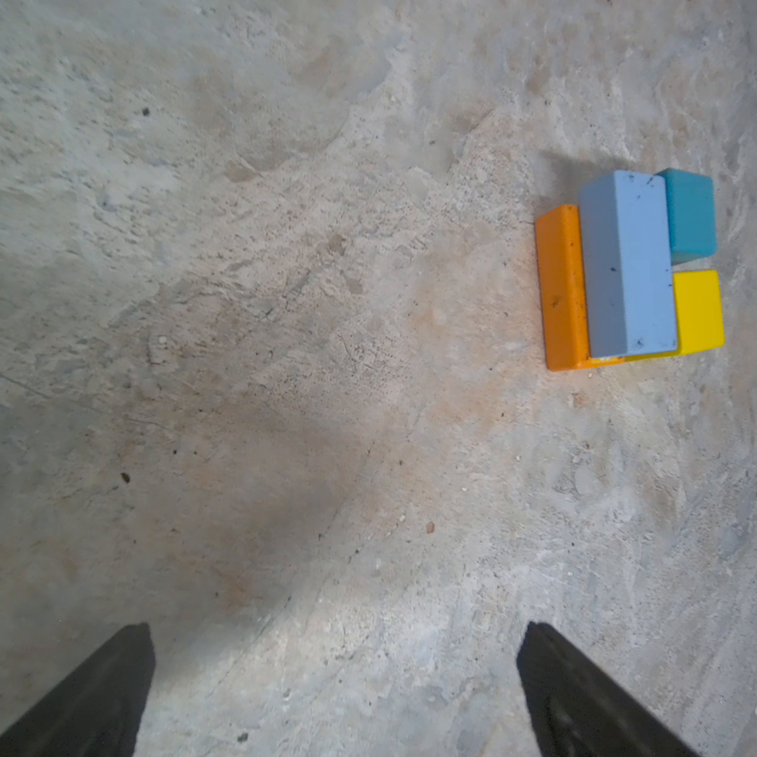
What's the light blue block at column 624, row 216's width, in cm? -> 3.2 cm.
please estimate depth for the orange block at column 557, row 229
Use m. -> 0.162 m.
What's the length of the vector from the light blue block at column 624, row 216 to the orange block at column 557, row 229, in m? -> 0.021 m.
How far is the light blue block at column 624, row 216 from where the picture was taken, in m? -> 0.150 m.
